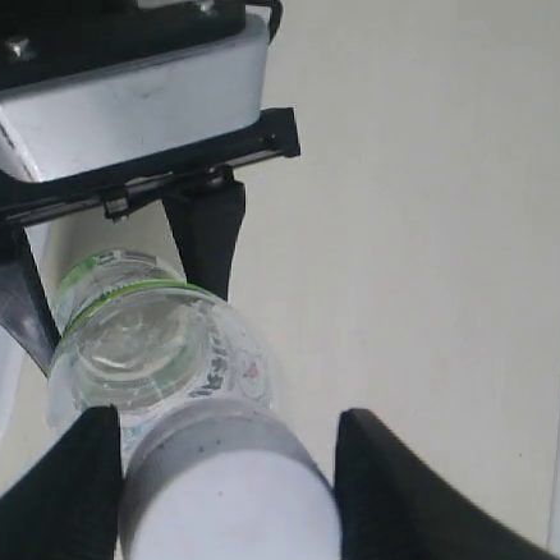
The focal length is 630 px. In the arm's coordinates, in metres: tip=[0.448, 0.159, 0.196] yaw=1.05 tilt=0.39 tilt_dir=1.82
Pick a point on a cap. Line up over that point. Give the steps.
Cap: pixel (232, 519)
Going straight down, the gripper lands at: (98, 306)
Error right in the picture ≈ -0.006 m, ignoring height (the point only appears right of the landing spot because of the viewpoint)
Error up in the picture ≈ -0.001 m
Picture right, in the arm's axes = (cos(yaw), sin(yaw)) = (cos(1.05), sin(1.05)) = (0.498, 0.867)
Picture up, in the arm's axes = (-sin(yaw), cos(yaw)) = (-0.867, 0.498)
Move = error right × picture right + error up × picture up = -0.006 × (0.498, 0.867) + (-0.001) × (-0.867, 0.498) = (-0.002, -0.006) m
Goal = tip + move = (0.448, 0.159) + (-0.002, -0.006) = (0.446, 0.153) m
Distance to move = √((-0.002)² + (-0.006)²) = 0.006 m
Lined up already (within 0.02 m)? 0.006 < 0.02, so yes
